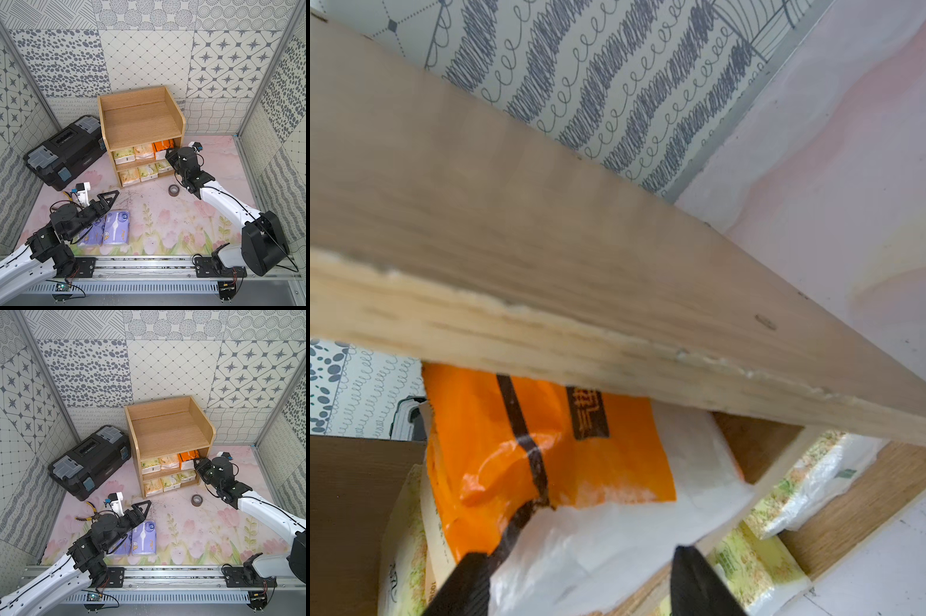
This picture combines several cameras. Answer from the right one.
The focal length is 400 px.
1. How far in front of the end effector tip, along its axis, is the orange tissue box near (x=530, y=452)? Tell me briefly.
Roughly 2.2cm ahead of the tips.
2. In the left-right direction, how far is the orange tissue box near (x=530, y=452) from the fingers? Answer in a sentence.
My estimate is 1.3cm to the left.
